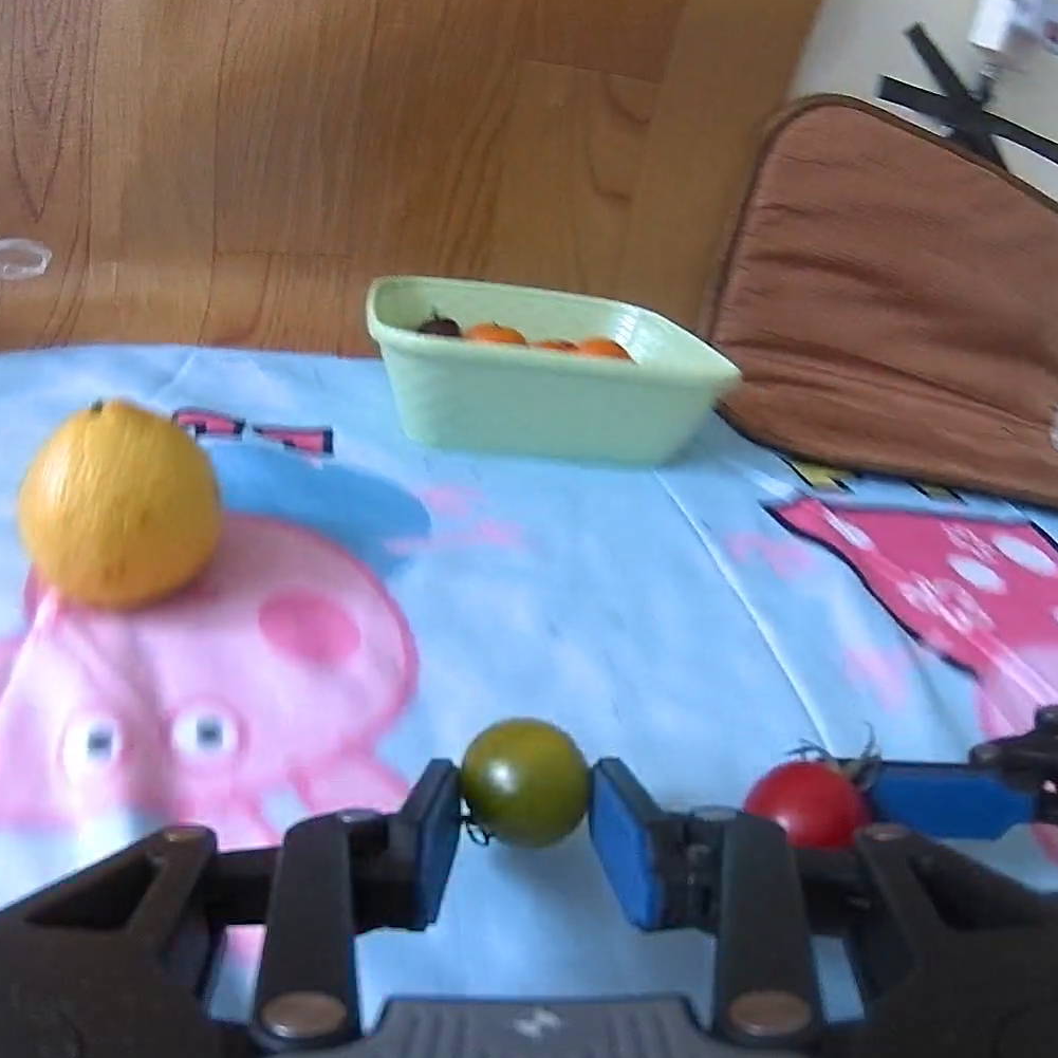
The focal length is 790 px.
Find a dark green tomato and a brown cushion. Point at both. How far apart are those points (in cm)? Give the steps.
Dark green tomato: at (525, 773), depth ≈ 15.1 cm
Brown cushion: at (901, 305), depth ≈ 51.0 cm
Offset in the image plane ≈ 36.7 cm
Depth offset = 51.0 - 15.1 = 35.9 cm
Straight-line distance = sqrt(offset in the image plane^2 + depth offset^2) = sqrt(36.7^2 + 35.9^2) = 51.3 cm
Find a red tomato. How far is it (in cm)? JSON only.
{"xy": [813, 801], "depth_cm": 15.6}
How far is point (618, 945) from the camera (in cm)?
15.8
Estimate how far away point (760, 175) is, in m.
0.45
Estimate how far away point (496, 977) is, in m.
0.15
